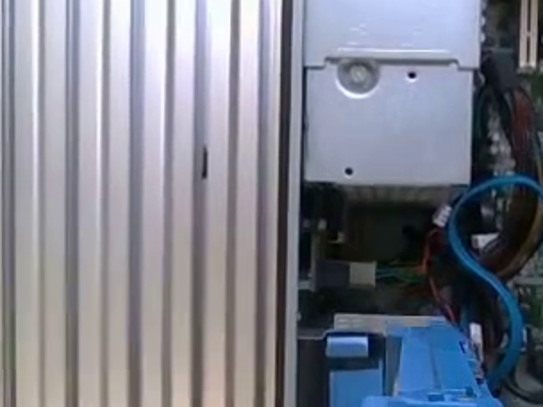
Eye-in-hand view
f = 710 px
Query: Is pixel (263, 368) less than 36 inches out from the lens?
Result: Yes.
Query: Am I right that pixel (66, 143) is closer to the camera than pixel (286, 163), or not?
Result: No.
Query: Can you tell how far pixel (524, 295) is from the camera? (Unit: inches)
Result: 15.2 inches.
